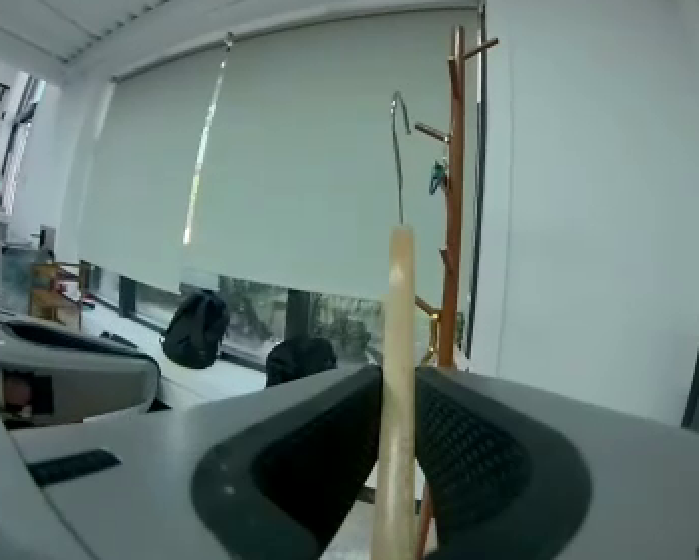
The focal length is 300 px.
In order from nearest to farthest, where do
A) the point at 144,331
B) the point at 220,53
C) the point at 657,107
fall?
the point at 657,107 → the point at 220,53 → the point at 144,331

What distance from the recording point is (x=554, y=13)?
2.808 feet

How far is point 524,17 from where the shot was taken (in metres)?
0.918

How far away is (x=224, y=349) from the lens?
207.2 centimetres

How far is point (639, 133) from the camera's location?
2.608ft

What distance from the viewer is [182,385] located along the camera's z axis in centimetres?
166.5

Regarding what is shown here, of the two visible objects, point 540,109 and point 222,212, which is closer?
point 540,109

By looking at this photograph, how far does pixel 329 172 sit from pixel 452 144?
1064 millimetres

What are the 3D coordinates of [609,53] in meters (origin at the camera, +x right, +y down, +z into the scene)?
(1.122, -0.948, 0.790)

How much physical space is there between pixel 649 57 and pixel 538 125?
0.693 m

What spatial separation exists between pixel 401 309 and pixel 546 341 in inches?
46.20

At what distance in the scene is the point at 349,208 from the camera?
59.64 inches

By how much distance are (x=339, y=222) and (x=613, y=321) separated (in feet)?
4.299

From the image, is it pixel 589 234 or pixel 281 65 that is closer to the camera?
pixel 589 234

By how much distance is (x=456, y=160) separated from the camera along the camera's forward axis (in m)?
0.580

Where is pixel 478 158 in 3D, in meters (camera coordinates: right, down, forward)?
(0.591, -0.552, 1.234)

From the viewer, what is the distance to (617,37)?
0.757 m

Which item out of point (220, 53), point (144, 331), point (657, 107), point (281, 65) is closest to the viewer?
point (657, 107)

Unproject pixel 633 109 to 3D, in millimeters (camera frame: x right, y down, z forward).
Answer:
(1160, -654, 789)

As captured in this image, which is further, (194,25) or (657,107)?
(194,25)

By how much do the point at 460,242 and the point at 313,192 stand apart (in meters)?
1.153

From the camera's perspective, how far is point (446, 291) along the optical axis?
0.615m

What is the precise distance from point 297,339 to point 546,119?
150.5 centimetres
